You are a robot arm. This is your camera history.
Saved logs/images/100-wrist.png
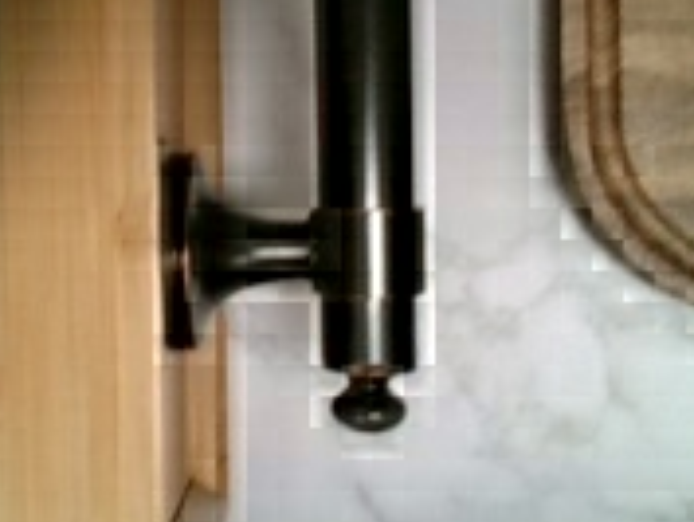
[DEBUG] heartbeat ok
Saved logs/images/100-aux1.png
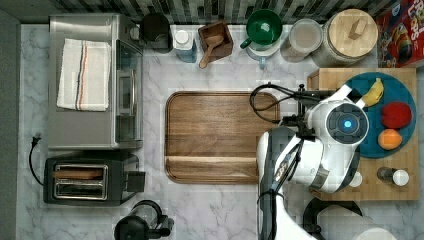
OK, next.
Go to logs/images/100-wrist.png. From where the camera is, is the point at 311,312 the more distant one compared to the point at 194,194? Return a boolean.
true
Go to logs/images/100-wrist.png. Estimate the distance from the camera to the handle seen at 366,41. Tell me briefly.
Somewhere near 25.7 cm.
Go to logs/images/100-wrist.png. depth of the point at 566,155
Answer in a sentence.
The camera is 34.7 cm from the point at 566,155.
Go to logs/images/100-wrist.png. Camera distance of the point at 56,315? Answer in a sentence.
Its depth is about 22.1 cm.
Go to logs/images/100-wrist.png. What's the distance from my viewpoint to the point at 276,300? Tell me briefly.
Approximately 35.1 cm.
